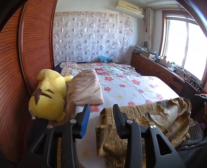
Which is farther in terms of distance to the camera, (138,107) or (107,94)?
(107,94)

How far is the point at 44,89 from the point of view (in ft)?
1.22

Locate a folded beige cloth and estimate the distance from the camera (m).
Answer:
(85, 88), 0.340 m

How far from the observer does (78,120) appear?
0.08 meters

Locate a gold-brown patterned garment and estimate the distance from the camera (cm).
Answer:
[149,116], 23.2 cm

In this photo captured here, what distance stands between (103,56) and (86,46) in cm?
52.9

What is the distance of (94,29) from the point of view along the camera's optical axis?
1629mm

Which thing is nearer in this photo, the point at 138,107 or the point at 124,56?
the point at 138,107

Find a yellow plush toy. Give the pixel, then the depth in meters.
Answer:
(49, 95), 0.397 meters

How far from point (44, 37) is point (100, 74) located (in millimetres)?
931

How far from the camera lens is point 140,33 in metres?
1.87

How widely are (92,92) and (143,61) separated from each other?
197.2 centimetres

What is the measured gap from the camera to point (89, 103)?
0.29 metres

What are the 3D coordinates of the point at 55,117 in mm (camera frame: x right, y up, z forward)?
(-273, -182, 393)

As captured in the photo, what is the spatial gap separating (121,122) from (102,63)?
5.042 feet

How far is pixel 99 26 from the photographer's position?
1614 millimetres

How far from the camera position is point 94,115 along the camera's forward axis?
0.25 metres

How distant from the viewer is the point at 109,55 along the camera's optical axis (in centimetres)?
211.2

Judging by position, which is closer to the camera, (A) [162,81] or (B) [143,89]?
(B) [143,89]

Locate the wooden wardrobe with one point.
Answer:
[26,51]

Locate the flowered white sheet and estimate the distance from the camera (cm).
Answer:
(129, 88), 40.7 cm

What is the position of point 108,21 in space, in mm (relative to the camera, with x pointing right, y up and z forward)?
(172, 1721, 1557)
